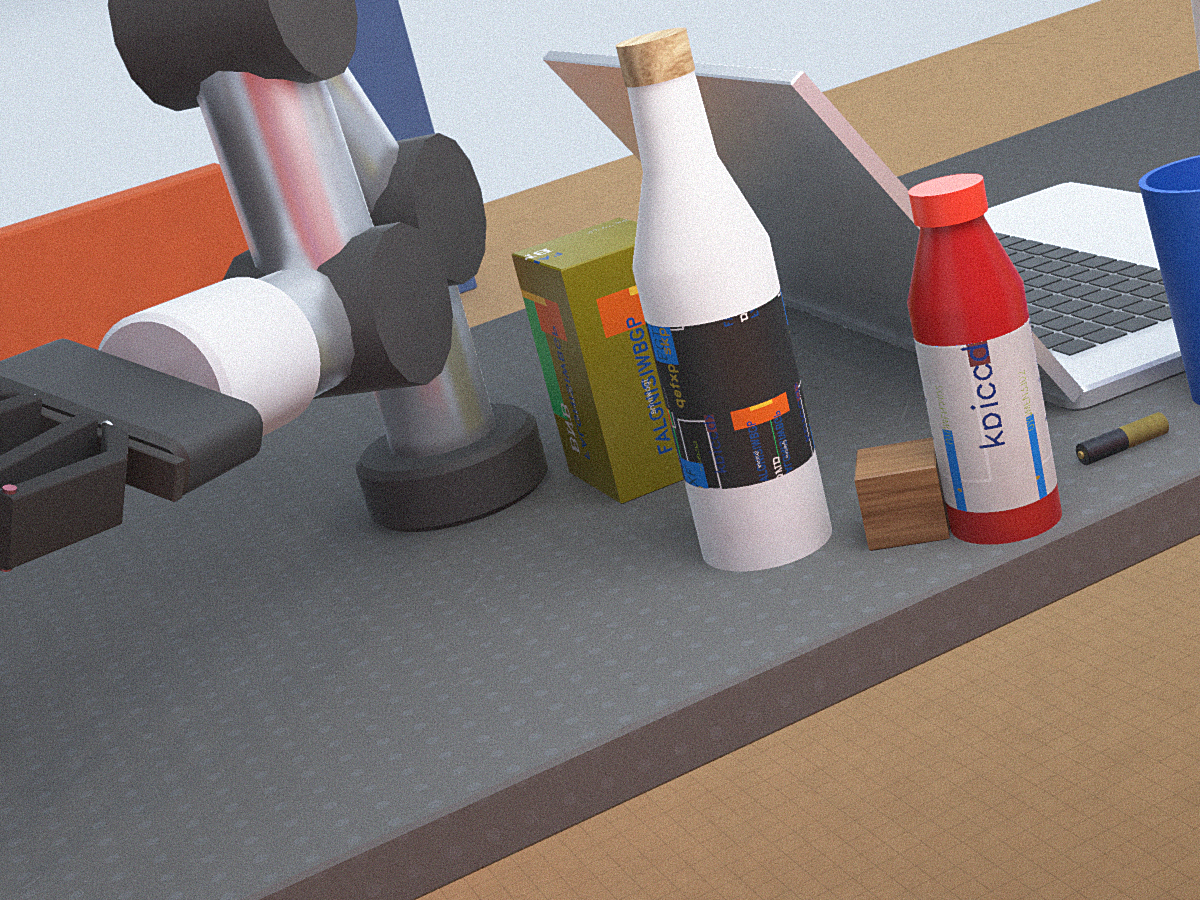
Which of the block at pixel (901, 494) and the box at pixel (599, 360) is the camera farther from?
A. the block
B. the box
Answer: B. the box
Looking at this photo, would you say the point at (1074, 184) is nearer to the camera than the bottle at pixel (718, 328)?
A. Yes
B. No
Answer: B. No
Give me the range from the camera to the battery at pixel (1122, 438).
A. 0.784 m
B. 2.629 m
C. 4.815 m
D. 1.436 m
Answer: A. 0.784 m
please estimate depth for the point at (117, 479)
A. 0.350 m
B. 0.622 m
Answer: B. 0.622 m
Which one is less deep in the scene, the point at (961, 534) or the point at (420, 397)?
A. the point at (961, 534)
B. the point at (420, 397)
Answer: A. the point at (961, 534)
